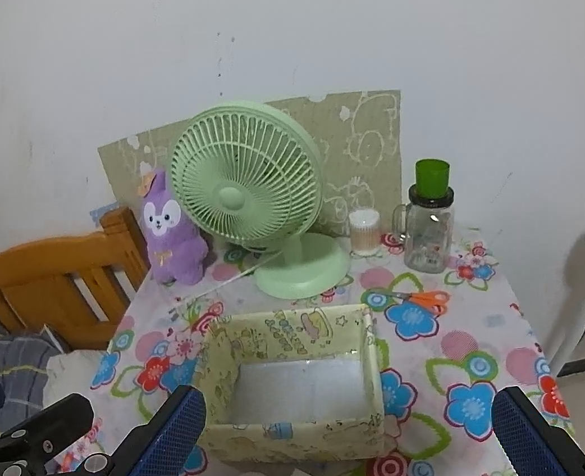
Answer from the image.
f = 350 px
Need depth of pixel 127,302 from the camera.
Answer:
That's 33.7 in.
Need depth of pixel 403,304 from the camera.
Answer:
That's 20.1 in.
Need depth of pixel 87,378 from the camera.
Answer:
That's 22.5 in.
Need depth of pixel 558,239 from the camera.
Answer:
That's 25.4 in.
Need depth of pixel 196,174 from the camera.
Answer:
That's 16.8 in.
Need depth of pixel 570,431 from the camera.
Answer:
That's 10.4 in.
